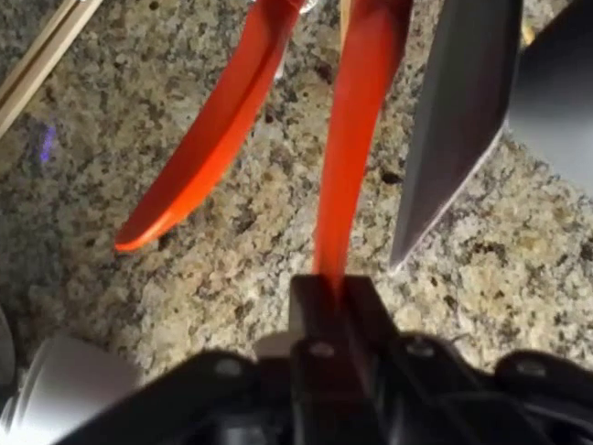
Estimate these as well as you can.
Operator: Please report the distance between the lens and the surface at column 233, row 205. Tell me briefly.
Robot: It's 31.7 centimeters away.
Operator: Please report the distance between the lens and the surface at column 503, row 424. Tell me briefly.
Robot: It's 10.2 centimeters away.
Operator: Please report the distance between the lens and the surface at column 500, row 213. Tell me briefly.
Robot: It's 32.0 centimeters away.
Operator: Please report the distance between the lens and the surface at column 226, row 226. Tell me briefly.
Robot: It's 31.5 centimeters away.
Operator: Please report the distance between the lens and the surface at column 301, row 251. Tell me briefly.
Robot: It's 31.2 centimeters away.
Operator: Please report the distance between the lens and the surface at column 49, row 328. Tell me briefly.
Robot: It's 30.7 centimeters away.
Operator: Find the distance between the surface at column 570, row 121 and the camera. Tell me briefly.
Robot: 19.7 centimeters.
